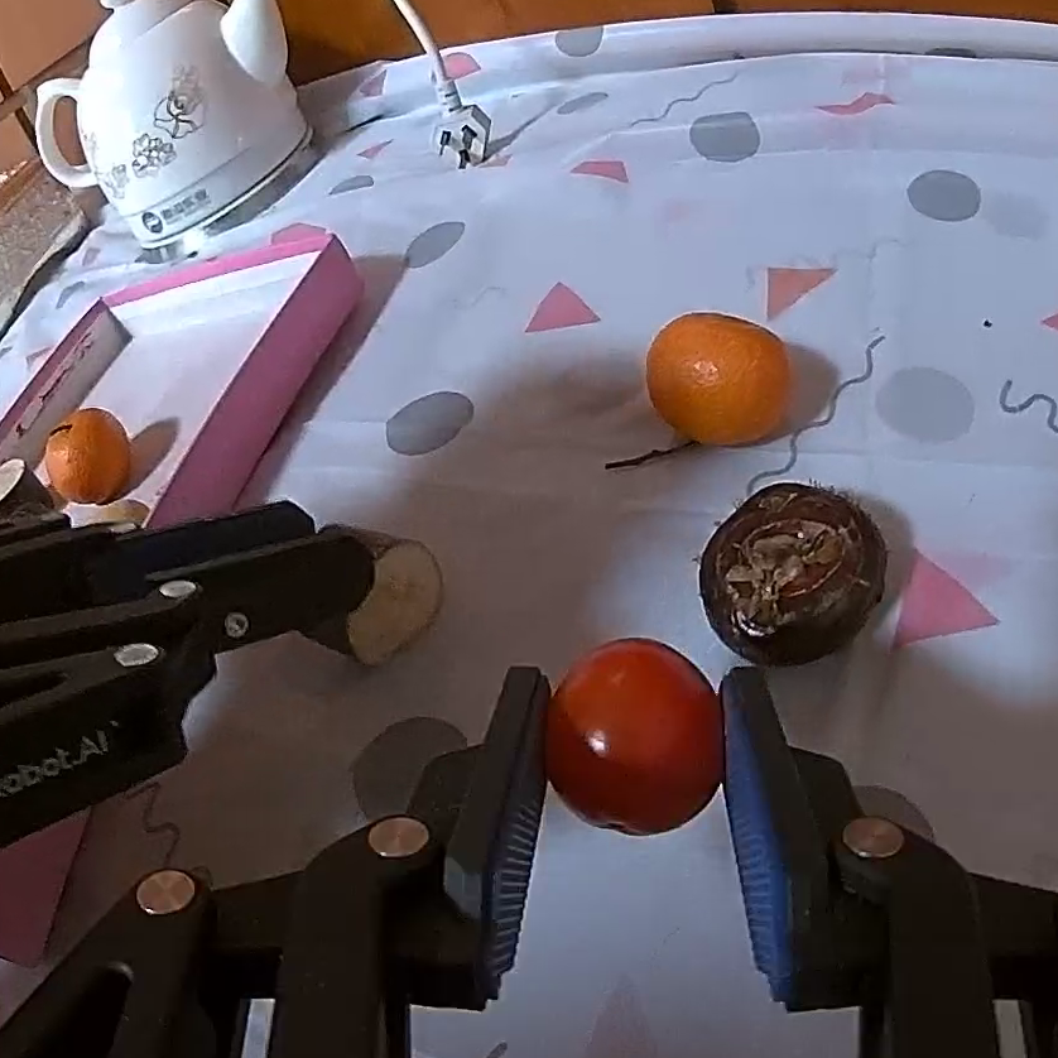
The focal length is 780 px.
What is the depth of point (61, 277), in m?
0.504
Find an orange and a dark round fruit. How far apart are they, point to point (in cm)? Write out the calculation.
Orange: pixel (715, 371), depth ≈ 19.9 cm
Dark round fruit: pixel (792, 571), depth ≈ 16.5 cm
Difference in the image plane ≈ 4.9 cm
Depth difference = 19.9 − 16.5 = 3.4 cm
Straight-line distance = √(difference in the image plane² + depth difference²) = √(4.9² + 3.4²) = 6.0 cm
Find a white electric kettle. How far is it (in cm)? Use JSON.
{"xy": [190, 115], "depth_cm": 37.5}
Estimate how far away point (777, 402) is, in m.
0.203
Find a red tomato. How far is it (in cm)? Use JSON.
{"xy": [631, 731], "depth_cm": 10.7}
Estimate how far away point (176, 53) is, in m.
0.358
